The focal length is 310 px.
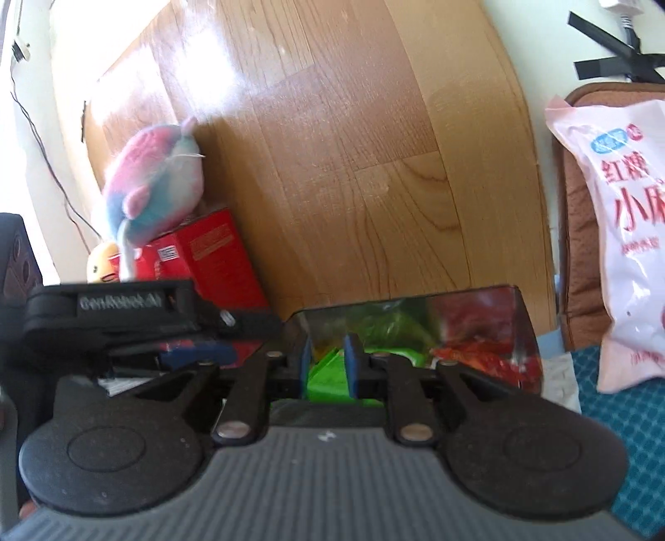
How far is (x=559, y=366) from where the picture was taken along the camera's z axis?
7.47 inches

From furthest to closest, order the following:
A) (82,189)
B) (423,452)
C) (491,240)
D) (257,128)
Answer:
(82,189) > (257,128) > (491,240) > (423,452)

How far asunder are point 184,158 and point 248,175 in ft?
0.259

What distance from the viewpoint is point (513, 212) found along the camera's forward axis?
0.243 m

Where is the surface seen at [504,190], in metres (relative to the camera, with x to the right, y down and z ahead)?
(0.157, -0.069, 0.235)

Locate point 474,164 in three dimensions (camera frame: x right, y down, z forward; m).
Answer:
(0.126, -0.089, 0.234)

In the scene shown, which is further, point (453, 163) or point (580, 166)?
point (453, 163)

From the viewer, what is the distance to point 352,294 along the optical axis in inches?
14.25

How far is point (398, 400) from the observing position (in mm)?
69

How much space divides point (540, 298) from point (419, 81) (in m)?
0.236

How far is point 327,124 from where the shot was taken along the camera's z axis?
27.3 centimetres

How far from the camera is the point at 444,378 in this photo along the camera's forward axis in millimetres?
79

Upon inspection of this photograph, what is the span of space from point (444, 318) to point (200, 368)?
19.8cm

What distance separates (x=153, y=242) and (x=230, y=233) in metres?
0.097

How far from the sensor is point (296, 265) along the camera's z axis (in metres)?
0.374

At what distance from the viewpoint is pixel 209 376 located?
7.8 cm

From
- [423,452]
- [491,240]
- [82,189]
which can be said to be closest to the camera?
[423,452]

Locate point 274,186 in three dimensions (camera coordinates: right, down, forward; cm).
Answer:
(-5.9, -9.2, 33.5)

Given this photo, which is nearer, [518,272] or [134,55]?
[518,272]

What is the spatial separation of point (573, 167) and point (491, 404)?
245mm

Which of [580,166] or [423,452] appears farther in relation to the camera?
[580,166]

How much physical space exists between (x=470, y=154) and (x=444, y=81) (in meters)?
0.065

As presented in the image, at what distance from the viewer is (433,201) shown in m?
0.269
